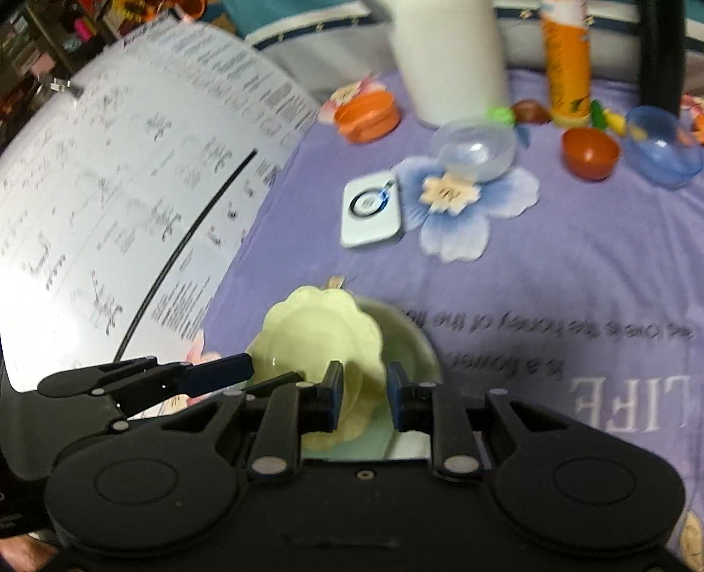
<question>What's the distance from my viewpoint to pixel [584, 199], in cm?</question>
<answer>~25.9 centimeters</answer>
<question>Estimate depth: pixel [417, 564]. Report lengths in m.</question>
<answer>~0.033 meters</answer>
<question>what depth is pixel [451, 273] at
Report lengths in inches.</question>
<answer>~10.8 inches</answer>
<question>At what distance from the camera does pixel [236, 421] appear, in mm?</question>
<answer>~76 millimeters</answer>
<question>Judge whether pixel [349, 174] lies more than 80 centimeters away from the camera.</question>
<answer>no</answer>
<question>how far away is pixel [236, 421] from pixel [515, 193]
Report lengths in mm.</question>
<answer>~314 millimeters</answer>
